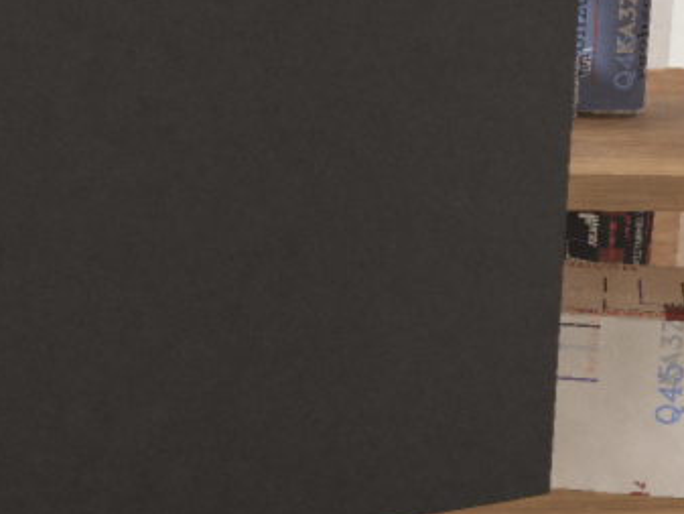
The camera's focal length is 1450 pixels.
distance camera pixel (214, 474)
Use cm. Round it.
Answer: 42 cm
How far into the scene is pixel (126, 387), counting from the camera, in cm? Round it.
Answer: 40 cm
Camera-to-pixel (283, 464) range, in cm? Round it.
Answer: 42 cm
the depth at pixel (84, 171), in cm? Round it.
Answer: 38 cm
From this vantage point, how far off is pixel (315, 129), in cm? Round it.
Answer: 40 cm
Say how far pixel (315, 129) is from pixel (376, 439). Use cm. Round it.
Answer: 10 cm
How far does pixel (376, 439) lie from the point of view of this shot, in cm? Round it.
Answer: 43 cm
Tell me how far into the scene pixel (587, 309) sits, measured from the camera. Use cm. Round it.
Answer: 71 cm
